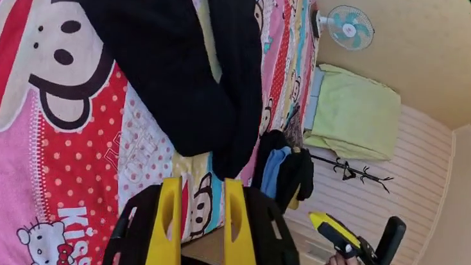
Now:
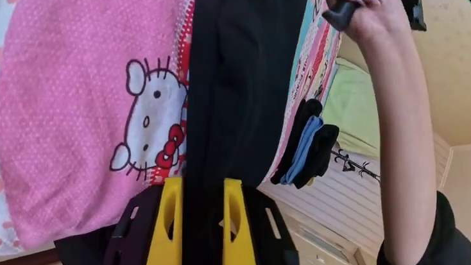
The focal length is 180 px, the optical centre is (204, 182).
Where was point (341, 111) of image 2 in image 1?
[332, 119]
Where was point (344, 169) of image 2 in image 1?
[345, 177]
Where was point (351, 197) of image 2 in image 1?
[356, 205]
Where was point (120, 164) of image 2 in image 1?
out of view
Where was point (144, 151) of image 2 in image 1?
[49, 261]
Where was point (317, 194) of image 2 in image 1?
[321, 205]
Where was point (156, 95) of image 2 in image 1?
[41, 237]
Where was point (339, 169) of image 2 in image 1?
[339, 178]
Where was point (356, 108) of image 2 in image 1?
[348, 113]
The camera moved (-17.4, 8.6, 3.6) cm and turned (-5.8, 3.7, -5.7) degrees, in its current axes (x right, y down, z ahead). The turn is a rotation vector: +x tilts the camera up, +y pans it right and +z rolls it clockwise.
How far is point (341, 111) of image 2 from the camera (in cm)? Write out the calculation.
Same point in image 1: (332, 119)
Lens distortion: too large to triangulate
Estimated depth ~ 161.0 cm
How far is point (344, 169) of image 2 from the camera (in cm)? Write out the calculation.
Same point in image 1: (345, 177)
Lens distortion: too large to triangulate
Estimated depth ~ 187.5 cm
